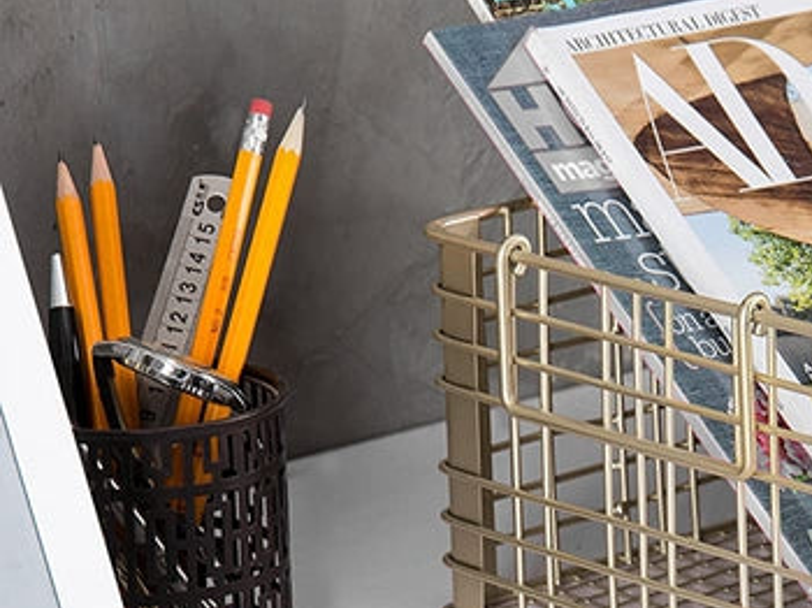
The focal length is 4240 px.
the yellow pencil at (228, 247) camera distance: 4.8 feet
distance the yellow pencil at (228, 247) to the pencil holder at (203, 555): 0.4 feet
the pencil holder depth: 4.6 feet
